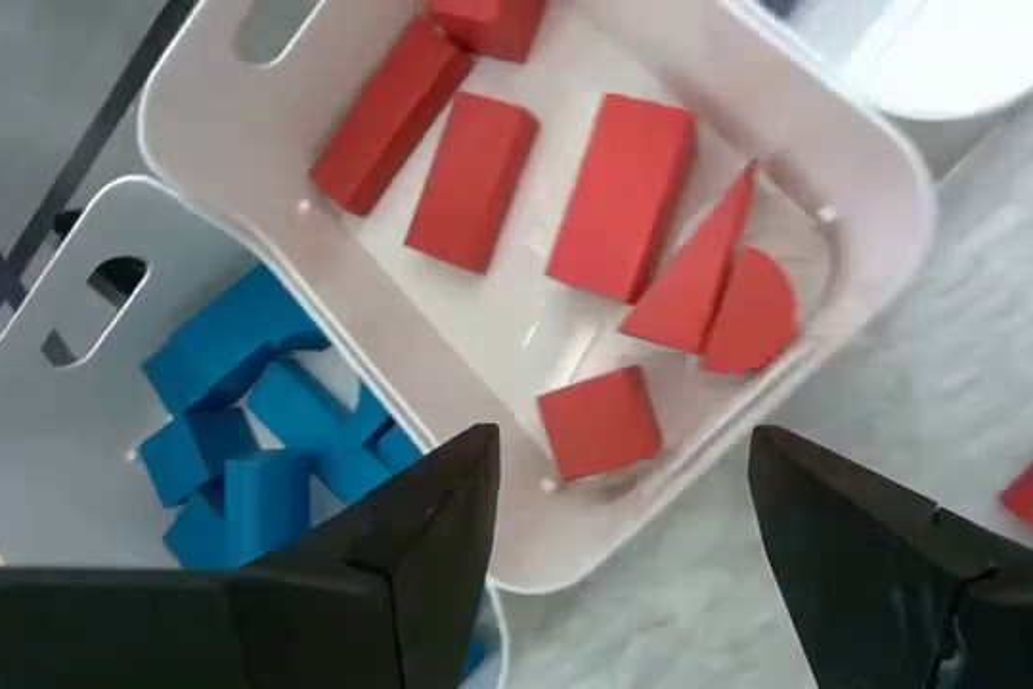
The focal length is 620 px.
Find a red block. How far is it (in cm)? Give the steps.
Pixel: (641, 144)
Opposite edges: (594, 291), (656, 104)
Span in pixels = sqrt((656 - 594)**2 + (291 - 104)**2) = 197 px
True span ~ 6.0 cm
Distance = focal length * true span / span in pixels = 620 * 6.0 / 197 = 18.9 cm
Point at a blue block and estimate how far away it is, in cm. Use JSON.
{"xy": [203, 439], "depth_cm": 24.6}
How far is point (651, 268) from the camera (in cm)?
20.0
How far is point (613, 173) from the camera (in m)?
0.19
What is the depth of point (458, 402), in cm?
22.0
